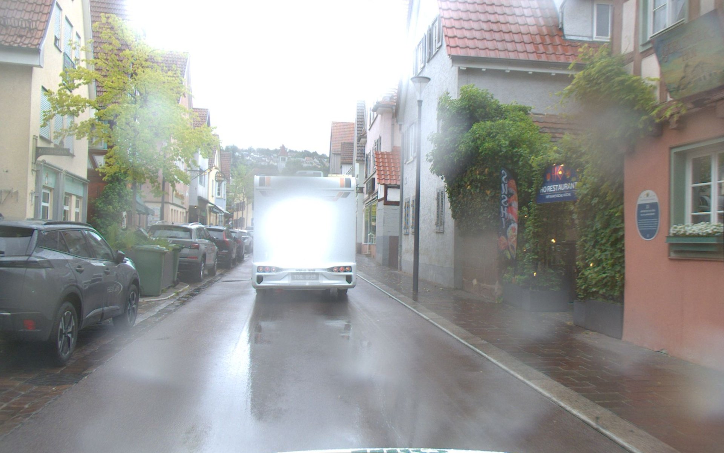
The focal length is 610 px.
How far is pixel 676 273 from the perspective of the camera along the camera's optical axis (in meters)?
7.58

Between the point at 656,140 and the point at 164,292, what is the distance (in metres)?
10.5

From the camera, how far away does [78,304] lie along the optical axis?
22.3 ft

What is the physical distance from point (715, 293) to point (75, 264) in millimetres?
7090

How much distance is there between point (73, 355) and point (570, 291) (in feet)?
32.8

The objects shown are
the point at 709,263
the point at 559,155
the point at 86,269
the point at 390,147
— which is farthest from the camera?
the point at 390,147

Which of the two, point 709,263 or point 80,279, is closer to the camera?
point 80,279

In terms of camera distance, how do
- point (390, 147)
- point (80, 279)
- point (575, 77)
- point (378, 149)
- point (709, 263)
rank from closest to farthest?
1. point (80, 279)
2. point (709, 263)
3. point (575, 77)
4. point (390, 147)
5. point (378, 149)

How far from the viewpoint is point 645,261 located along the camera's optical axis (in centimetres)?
820

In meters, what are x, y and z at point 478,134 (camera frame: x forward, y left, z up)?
(12.77, -2.32, 1.76)

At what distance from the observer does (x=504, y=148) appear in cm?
1251

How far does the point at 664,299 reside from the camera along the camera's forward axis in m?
7.79

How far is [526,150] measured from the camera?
12.4m

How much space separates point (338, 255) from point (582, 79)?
6.09 metres

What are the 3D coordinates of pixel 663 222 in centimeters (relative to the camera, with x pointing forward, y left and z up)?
(780, -379, 0)

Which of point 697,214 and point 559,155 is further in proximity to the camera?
point 559,155

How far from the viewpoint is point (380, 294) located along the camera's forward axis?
15.2 metres

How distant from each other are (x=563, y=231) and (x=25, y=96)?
47.9 feet

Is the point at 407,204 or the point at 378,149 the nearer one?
the point at 407,204

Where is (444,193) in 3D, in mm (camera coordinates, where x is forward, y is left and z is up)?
(17357, -2188, 786)

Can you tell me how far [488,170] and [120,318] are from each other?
774 centimetres

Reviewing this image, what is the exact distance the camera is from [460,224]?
15424mm

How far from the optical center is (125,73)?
47.4 feet
